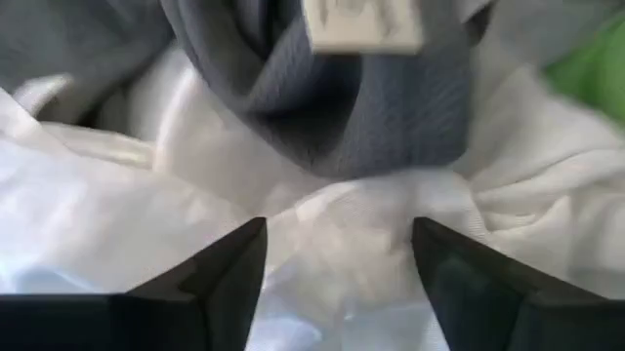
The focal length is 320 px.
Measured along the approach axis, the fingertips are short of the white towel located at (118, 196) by 9 millimetres.
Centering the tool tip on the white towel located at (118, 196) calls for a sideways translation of 82 millimetres left.
